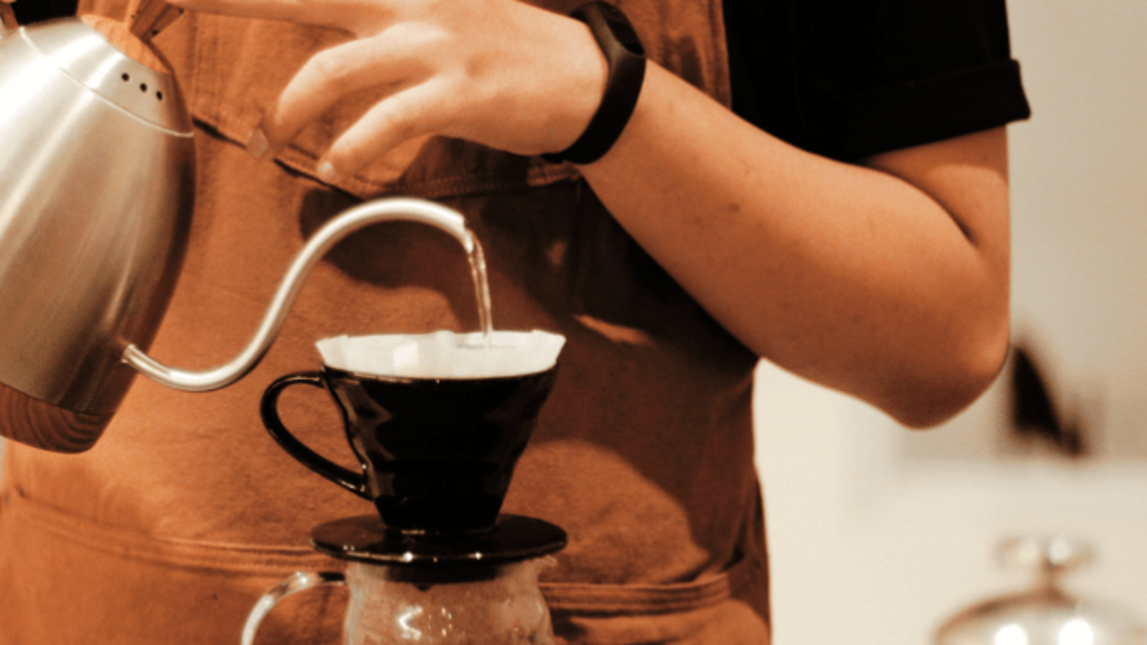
Seen from the camera, the gooseneck kettle at (30, 223) lies at a depth of 38.2 inches.
As far as I can tell, the white paper filter is 41.3 inches from the camera.
Judging true size, the larger of the black wristband and the white paper filter is the white paper filter.
The estimated width of the black wristband is 0.6 inches.
The distance from the camera to the black wristband is 42.6 inches.
The gooseneck kettle at (30, 223) and the white paper filter at (444, 353) sit about 7.7 inches from each other.
